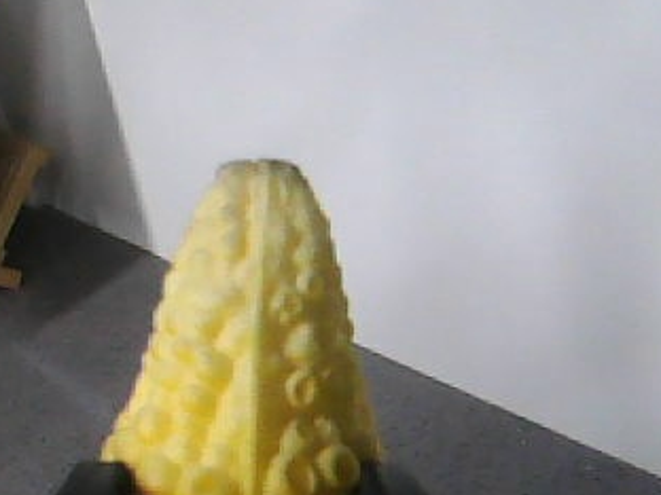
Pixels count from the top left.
The surface at (41, 231) has a depth from the camera of 111.8 cm.
By my estimate, the surface at (592, 45) is 54.1 cm from the camera.
The corn cob at (246, 441) sits 10.5 cm from the camera.
From where the picture was taken, the surface at (140, 477) is about 10.8 cm away.
In camera coordinates, the surface at (223, 9) has a depth of 74.8 cm.
